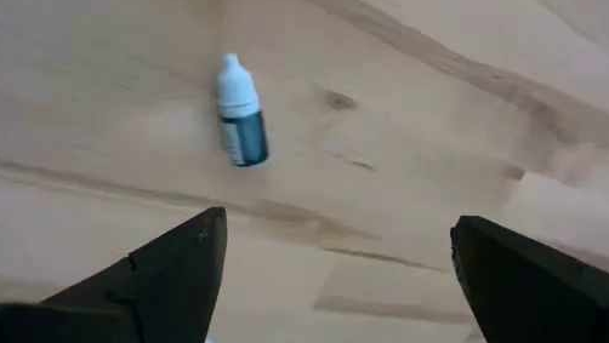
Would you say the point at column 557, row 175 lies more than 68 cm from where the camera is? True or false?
false
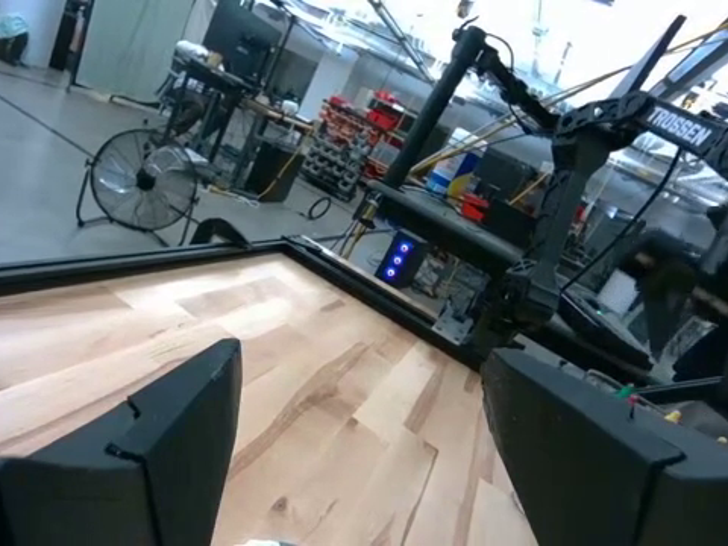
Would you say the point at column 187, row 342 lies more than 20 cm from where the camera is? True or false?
true
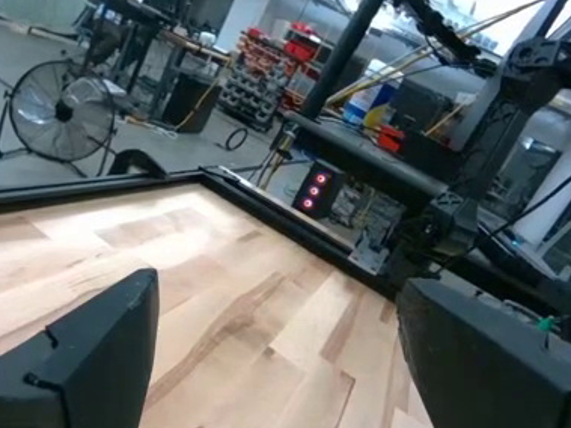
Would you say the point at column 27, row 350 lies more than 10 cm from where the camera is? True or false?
false
